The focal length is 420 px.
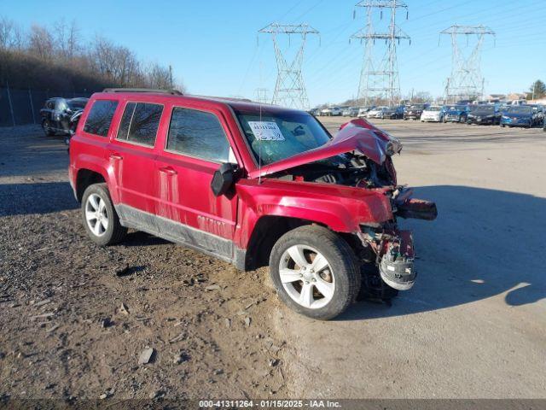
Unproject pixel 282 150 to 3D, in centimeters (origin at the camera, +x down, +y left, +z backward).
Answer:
(-54, -10, -422)

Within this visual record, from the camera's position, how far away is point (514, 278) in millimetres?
4543

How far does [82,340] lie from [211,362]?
1013mm

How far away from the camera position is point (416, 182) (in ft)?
31.6

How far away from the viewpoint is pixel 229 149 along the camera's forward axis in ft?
13.2

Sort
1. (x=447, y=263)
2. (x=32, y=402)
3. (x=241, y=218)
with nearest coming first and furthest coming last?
1. (x=32, y=402)
2. (x=241, y=218)
3. (x=447, y=263)

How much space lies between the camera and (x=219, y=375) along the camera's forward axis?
2852 mm

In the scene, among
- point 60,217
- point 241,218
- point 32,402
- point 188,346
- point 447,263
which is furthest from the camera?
point 60,217

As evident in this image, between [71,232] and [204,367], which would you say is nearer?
[204,367]

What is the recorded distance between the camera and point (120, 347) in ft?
10.2

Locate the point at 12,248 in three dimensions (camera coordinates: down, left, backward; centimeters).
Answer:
(51, 304, -496)

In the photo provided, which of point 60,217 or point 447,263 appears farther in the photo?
point 60,217

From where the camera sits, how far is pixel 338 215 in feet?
10.9

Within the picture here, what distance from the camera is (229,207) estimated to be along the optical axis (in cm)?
389

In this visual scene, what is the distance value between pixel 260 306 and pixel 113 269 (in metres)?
1.75

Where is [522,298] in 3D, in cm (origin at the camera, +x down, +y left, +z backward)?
(90, -240, -407)

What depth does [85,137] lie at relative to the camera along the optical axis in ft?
17.7

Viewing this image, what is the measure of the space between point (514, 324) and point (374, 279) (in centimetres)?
121

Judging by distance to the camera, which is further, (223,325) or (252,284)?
(252,284)

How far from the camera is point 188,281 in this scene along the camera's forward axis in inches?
169

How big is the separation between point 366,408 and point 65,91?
154 ft

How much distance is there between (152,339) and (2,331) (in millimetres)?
1134

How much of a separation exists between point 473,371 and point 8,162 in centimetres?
1260
